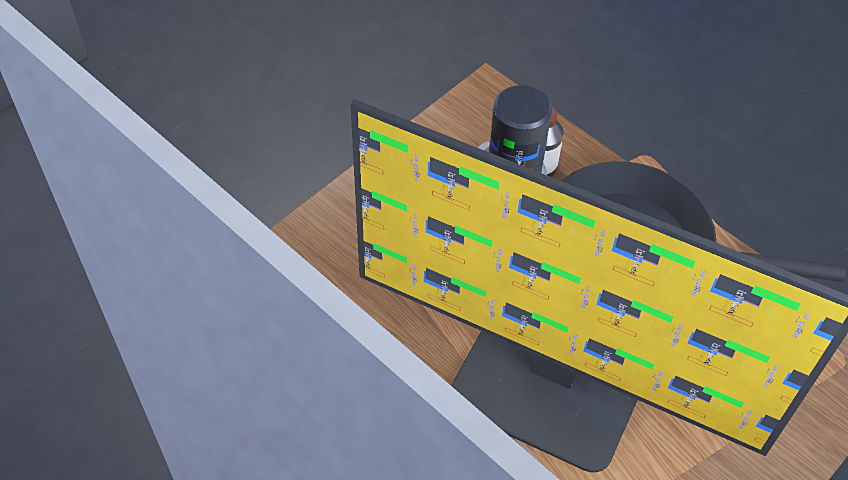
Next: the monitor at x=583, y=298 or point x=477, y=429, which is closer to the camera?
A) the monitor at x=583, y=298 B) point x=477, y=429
B
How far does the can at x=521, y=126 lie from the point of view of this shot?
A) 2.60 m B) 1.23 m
B
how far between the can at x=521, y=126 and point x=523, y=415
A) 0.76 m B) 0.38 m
B
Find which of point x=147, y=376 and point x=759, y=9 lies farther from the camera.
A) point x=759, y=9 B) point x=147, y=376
A
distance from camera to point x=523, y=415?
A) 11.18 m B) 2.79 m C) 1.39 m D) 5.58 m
C
